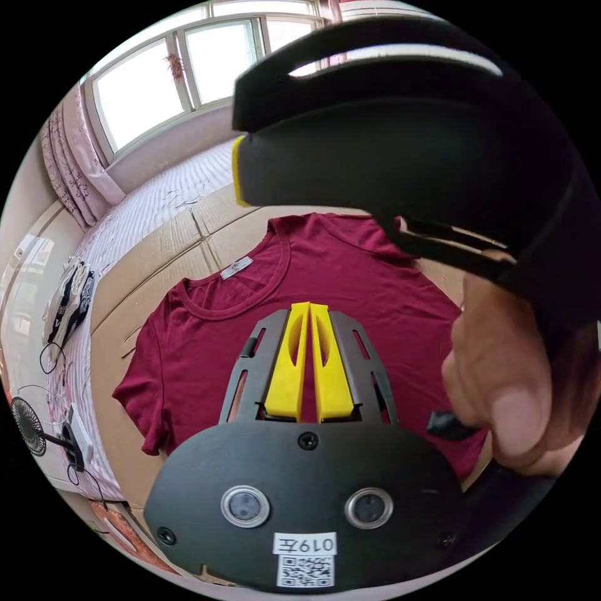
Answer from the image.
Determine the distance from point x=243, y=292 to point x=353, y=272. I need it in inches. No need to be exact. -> 9 in
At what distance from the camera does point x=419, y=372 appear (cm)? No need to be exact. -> 24 cm
